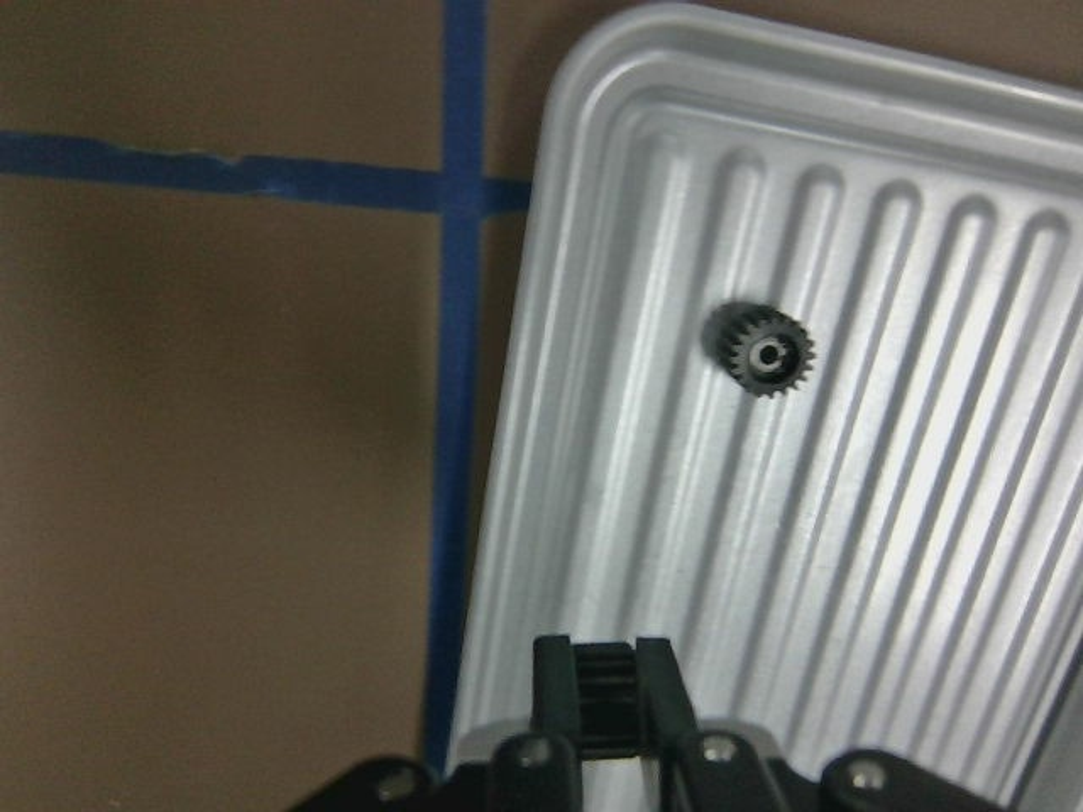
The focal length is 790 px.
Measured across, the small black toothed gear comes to 2.4 cm.
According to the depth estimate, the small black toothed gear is 19.8 cm from the camera.
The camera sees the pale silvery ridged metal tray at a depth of 22.4 cm.
